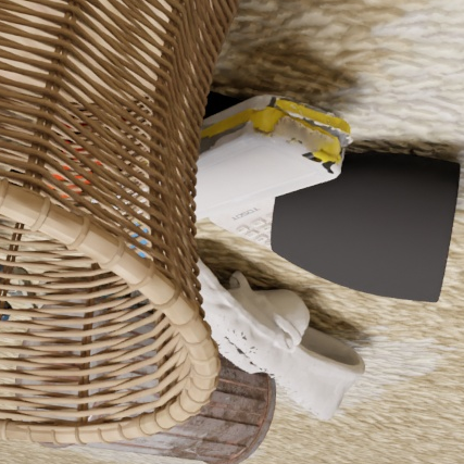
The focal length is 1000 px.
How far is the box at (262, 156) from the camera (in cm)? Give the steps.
Edge pixels: (196, 177), (349, 126)
Physical span parallel to the image plane ≈ 9.5 cm
Span in pixels = √((349 - 196)² + (177 - 126)²) = 161 px
Distance = focal length × physical span / span in pixels = 1000 × 9.5 / 161 = 59.0 cm
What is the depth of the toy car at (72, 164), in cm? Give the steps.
Edge pixels: (81, 117), (81, 207)
Physical span parallel to the image plane ≈ 5.6 cm
Span in pixels = 207 - 117 = 90 px
Distance = focal length × physical span / span in pixels = 1000 × 5.6 / 90 = 62.2 cm
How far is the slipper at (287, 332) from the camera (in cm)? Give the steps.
Edge pixels: (197, 265), (363, 372)
Physical span parallel to the image plane ≈ 16.0 cm
Span in pixels = √((363 - 197)² + (372 - 265)²) = 197 px
Distance = focal length × physical span / span in pixels = 1000 × 16.0 / 197 = 81.2 cm
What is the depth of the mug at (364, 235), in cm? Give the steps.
Edge pixels: (271, 223), (453, 223)
Physical span parallel to the image plane ≈ 11.1 cm
Span in pixels = 453 - 271 = 182 px
Distance = focal length × physical span / span in pixels = 1000 × 11.1 / 182 = 61.0 cm
